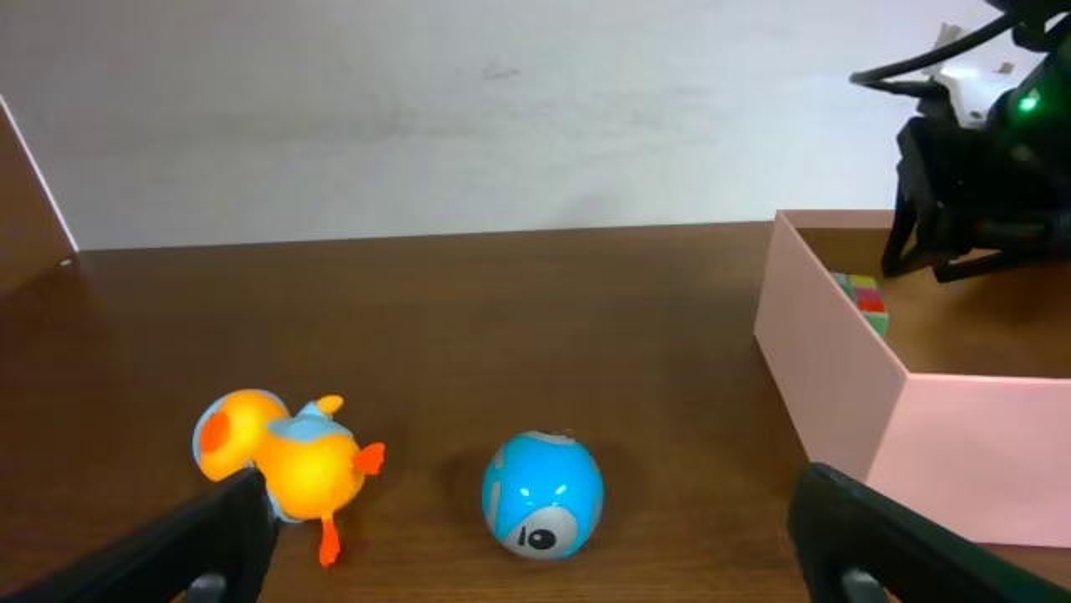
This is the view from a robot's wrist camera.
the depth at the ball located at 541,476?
It's about 24.4cm away.

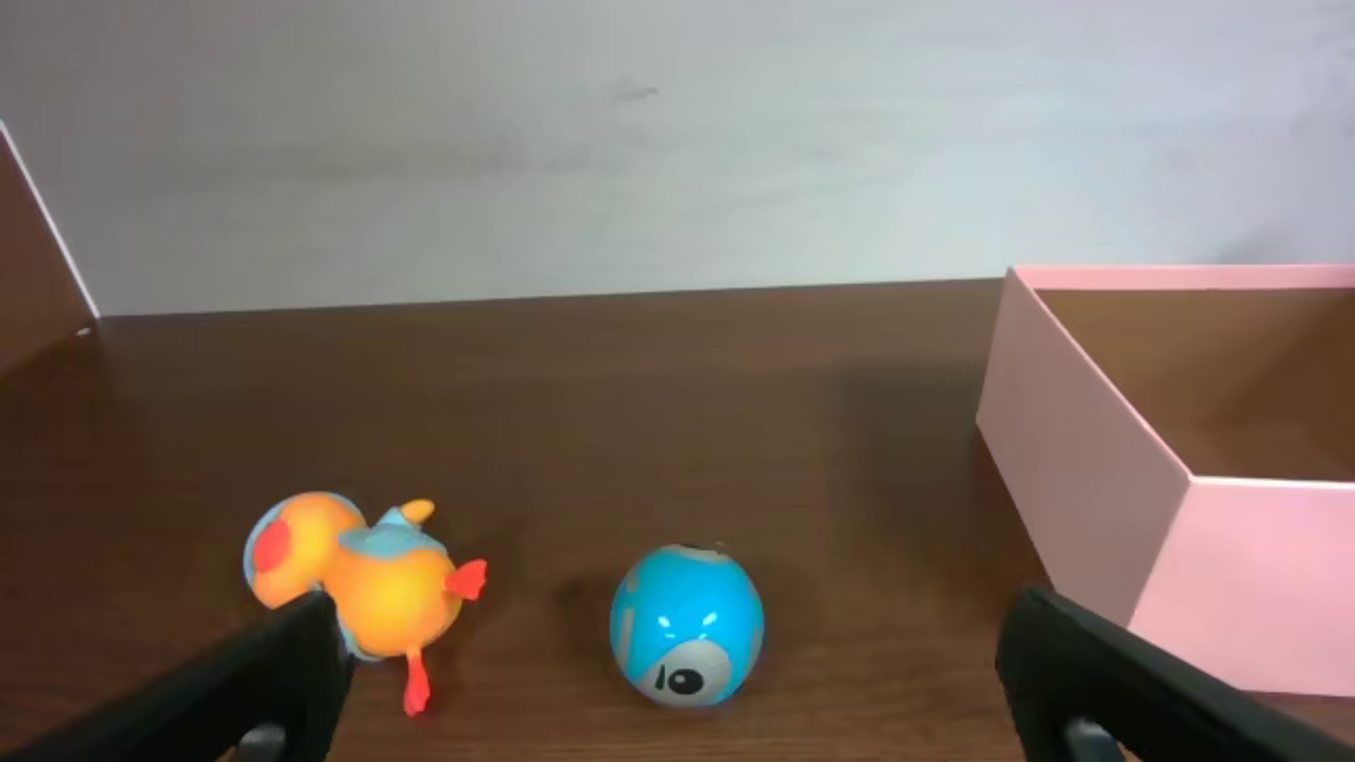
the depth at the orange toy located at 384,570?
It's about 27.3cm away.

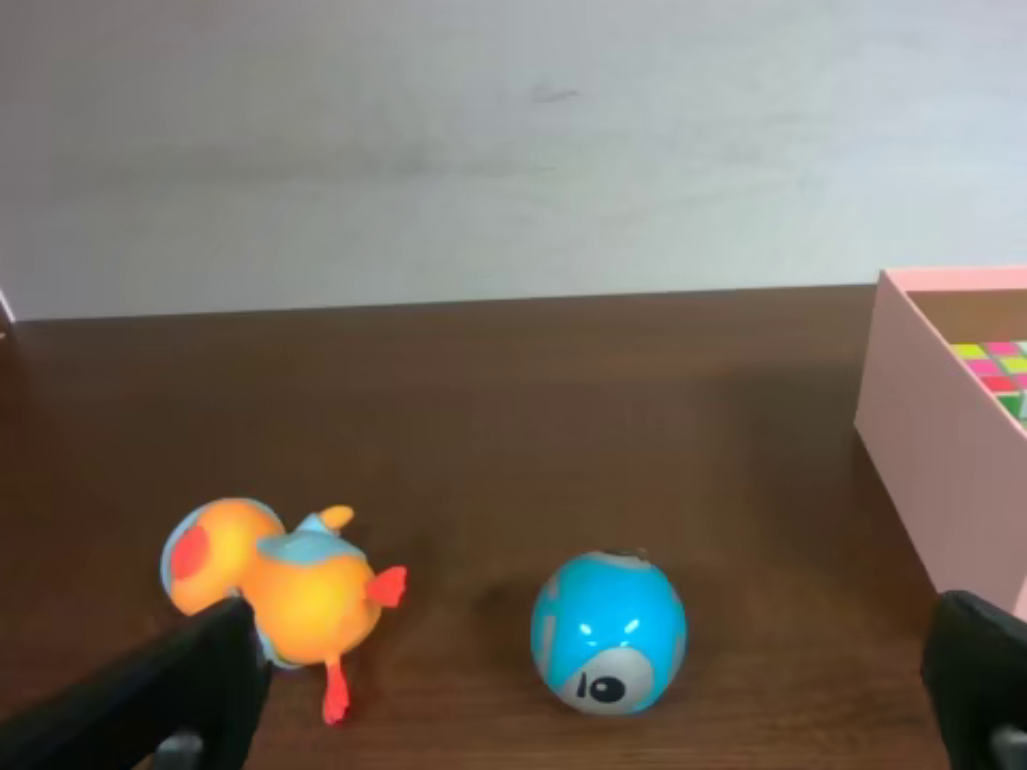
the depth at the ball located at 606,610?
It's about 24.4cm away.

